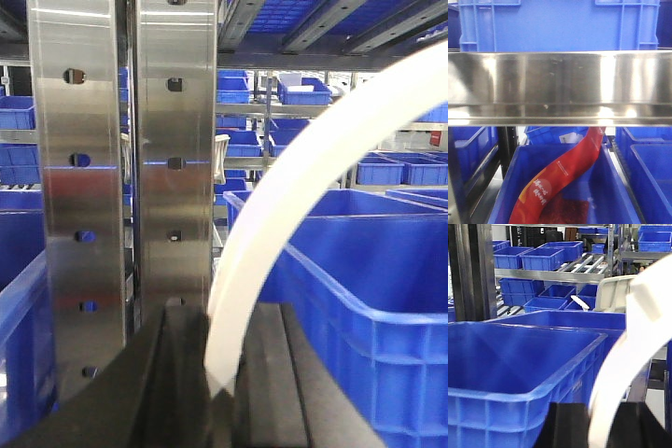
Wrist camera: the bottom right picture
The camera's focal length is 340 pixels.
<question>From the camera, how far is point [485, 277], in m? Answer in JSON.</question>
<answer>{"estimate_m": 0.945}</answer>
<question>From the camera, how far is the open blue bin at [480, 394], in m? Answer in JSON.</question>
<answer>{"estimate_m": 0.299}</answer>
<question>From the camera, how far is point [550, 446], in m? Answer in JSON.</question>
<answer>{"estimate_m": 0.094}</answer>
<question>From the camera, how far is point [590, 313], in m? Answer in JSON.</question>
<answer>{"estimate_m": 1.071}</answer>
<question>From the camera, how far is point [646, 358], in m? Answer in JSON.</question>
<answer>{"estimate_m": 0.100}</answer>
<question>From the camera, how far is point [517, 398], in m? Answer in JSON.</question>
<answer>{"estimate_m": 0.293}</answer>
